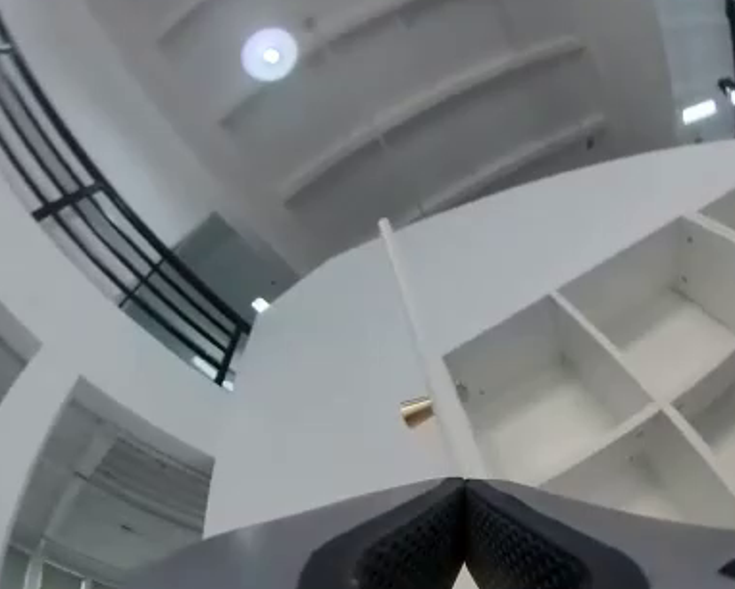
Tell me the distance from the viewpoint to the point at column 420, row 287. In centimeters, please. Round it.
129
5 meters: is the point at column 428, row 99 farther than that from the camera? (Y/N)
N
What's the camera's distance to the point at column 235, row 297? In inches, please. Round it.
153
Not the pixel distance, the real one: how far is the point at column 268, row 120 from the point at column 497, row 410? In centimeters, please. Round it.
451
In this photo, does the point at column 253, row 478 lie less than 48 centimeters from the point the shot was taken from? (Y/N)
N
